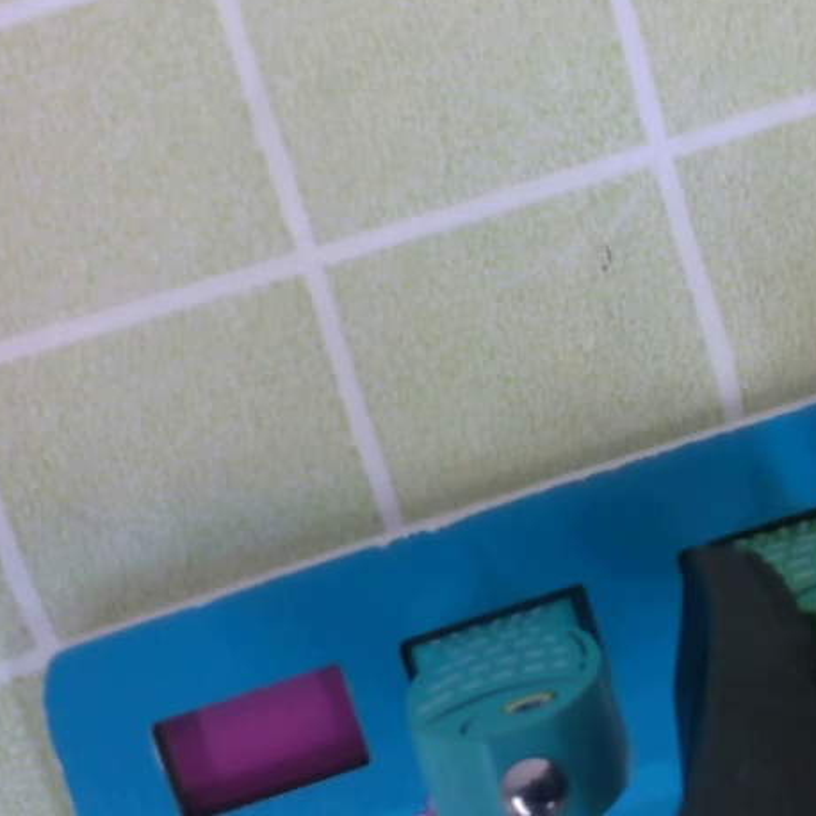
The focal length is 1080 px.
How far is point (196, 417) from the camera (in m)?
0.14
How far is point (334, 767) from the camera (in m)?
0.14
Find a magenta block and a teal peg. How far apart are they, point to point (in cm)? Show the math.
Magenta block: pixel (261, 736), depth ≈ 13.9 cm
Teal peg: pixel (512, 726), depth ≈ 10.6 cm
Gap in the image plane ≈ 3.3 cm
Depth gap = 13.9 - 10.6 = 3.3 cm
Total distance = sqrt(gap in the image plane^2 + depth gap^2) = sqrt(3.3^2 + 3.3^2) = 4.7 cm
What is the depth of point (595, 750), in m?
0.11
